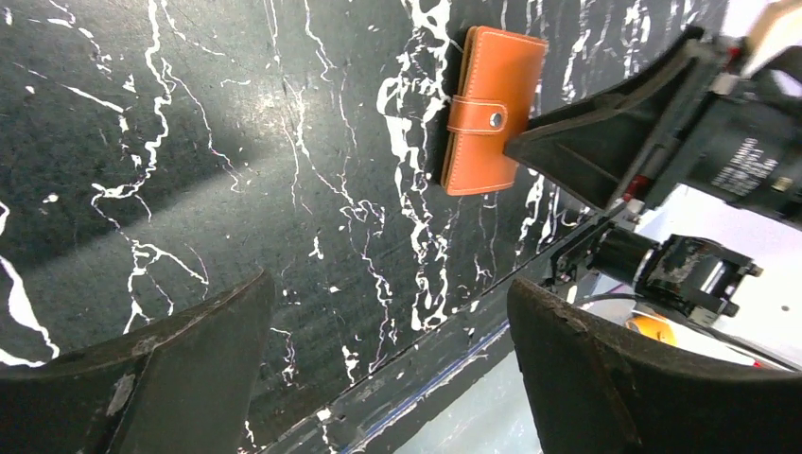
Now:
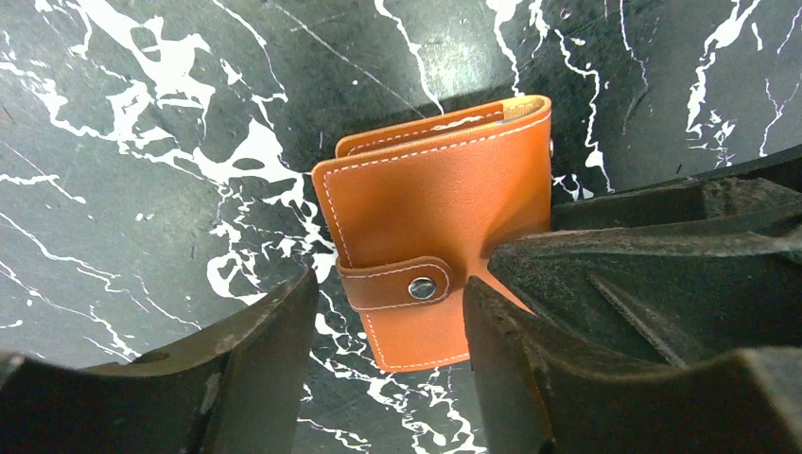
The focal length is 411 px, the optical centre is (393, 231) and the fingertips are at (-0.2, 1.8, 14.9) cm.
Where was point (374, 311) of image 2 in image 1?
[468, 133]
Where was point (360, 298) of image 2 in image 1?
[469, 120]
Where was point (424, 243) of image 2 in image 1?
[503, 92]
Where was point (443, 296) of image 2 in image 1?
[501, 129]
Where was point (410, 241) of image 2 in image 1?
[499, 89]
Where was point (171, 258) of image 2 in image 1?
[369, 67]
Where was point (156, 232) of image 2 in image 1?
[372, 42]
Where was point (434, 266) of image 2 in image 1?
[503, 107]
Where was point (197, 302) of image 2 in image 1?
[363, 110]
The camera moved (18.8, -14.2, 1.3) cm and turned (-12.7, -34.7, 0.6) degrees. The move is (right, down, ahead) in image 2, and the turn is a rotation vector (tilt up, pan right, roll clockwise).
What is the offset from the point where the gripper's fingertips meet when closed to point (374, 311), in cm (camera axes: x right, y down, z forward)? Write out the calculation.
In image 1: (468, 133)
Lens distortion: small
With the camera's turn undone = (468, 133) rotated by (12.7, 34.7, -0.6) degrees = (835, -44)
Disparity in x = 835 − 374 = 461 px
Pixels from centre = 835 − 393 = 442 px
Depth = (focal length × move right − pixels from centre × move ahead) / disparity = (411 × 18.8 − 442 × 1.3) / 461 = (7726.8 − 574.6) / 461 = 7152.2 / 461 = 15.5 cm
Right of the camera = (x − centre x) × depth / focal length = (374 − 393) × 15.5 / 411 = -0.7 cm
Down from the camera = (y − centre y) × depth / focal length = (311 − 231) × 15.5 / 411 = 3.0 cm
From the fingertips = (right, down, depth) − fingertips = (-0.7, 3.0, 15.5) − (-0.2, 1.8, 14.9) = (-0.5, 1.2, 0.6) cm
Between the fingers? maybe
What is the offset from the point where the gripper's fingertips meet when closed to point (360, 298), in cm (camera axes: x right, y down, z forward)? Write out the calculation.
In image 1: (469, 120)
Lens distortion: small
With the camera's turn undone = (469, 120) rotated by (12.7, 34.7, -0.6) degrees = (840, -67)
Disparity in x = 840 − 360 = 480 px
Pixels from centre = 840 − 393 = 447 px
Depth = (focal length × move right − pixels from centre × move ahead) / disparity = (411 × 18.8 − 447 × 1.3) / 480 = (7726.8 − 581.1) / 480 = 7145.7 / 480 = 14.9 cm
Right of the camera = (x − centre x) × depth / focal length = (360 − 393) × 14.9 / 411 = -1.2 cm
Down from the camera = (y − centre y) × depth / focal length = (298 − 231) × 14.9 / 411 = 2.4 cm
From the fingertips = (right, down, depth) − fingertips = (-1.2, 2.4, 14.9) − (-0.2, 1.8, 14.9) = (-1.0, 0.6, 0.0) cm
Between the fingers? yes
